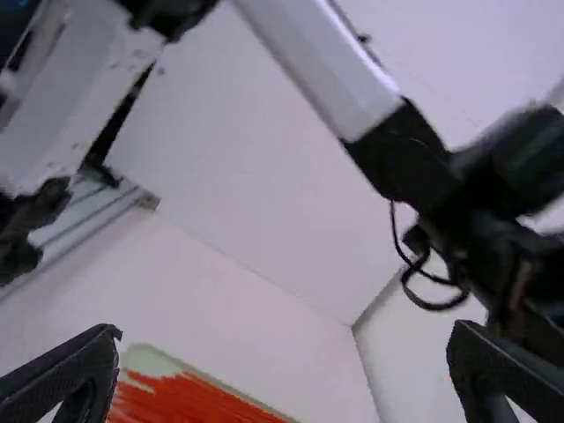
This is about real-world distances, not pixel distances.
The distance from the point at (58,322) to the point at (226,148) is forty-nine centimetres.
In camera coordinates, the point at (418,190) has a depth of twenty-five centimetres.
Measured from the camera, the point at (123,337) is forty-nine centimetres away.
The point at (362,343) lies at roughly ninety centimetres from the camera.
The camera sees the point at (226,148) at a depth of eighty centimetres.
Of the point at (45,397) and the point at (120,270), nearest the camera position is the point at (45,397).
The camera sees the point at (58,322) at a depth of forty-five centimetres.
